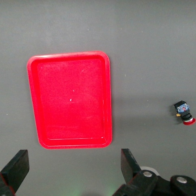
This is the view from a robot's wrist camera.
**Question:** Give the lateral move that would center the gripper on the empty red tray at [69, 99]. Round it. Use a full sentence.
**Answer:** The left/right gap between the gripper fingers and the empty red tray at [69, 99] measures 4cm to the left.

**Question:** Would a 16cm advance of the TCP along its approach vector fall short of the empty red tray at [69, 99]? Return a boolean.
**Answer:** True

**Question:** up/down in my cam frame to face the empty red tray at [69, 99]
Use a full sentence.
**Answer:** For pointing at the empty red tray at [69, 99], the required shift in the wrist image is up.

